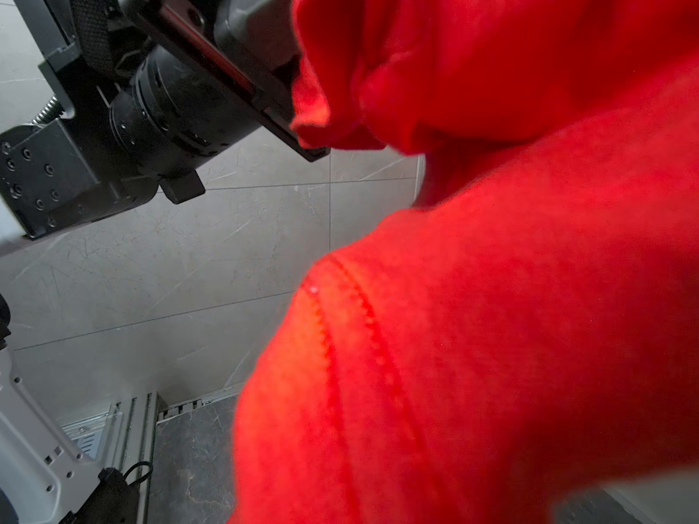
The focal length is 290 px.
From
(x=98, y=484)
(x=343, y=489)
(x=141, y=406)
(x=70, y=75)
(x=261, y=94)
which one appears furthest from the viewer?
(x=141, y=406)

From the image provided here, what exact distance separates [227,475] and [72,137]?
55.5cm

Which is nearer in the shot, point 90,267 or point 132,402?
point 90,267

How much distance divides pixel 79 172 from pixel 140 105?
0.051 metres

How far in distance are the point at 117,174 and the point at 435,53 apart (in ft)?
0.641

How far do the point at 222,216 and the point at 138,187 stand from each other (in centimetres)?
44.9

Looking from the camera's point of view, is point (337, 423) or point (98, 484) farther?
point (98, 484)

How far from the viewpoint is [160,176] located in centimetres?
19.6

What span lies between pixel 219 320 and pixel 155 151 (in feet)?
1.916

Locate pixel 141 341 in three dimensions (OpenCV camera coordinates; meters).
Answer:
(-0.452, 0.161, 0.628)

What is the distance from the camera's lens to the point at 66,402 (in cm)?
59.5

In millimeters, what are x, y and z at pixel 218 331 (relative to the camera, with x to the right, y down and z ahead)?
(-315, 156, 699)

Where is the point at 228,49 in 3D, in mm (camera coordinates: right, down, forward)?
(-46, -77, 112)

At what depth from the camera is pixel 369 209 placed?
2.545 ft

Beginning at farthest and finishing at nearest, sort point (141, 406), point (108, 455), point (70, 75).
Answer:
point (141, 406) → point (108, 455) → point (70, 75)

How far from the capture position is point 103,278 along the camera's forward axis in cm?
56.2

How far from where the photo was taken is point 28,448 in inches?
11.36

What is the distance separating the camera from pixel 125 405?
638mm

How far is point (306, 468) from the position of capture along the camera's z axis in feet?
0.201

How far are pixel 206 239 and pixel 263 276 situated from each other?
0.151 meters

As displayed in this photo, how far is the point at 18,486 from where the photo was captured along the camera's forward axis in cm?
28.4

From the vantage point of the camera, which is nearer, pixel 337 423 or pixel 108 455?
pixel 337 423

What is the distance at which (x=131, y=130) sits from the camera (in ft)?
0.547
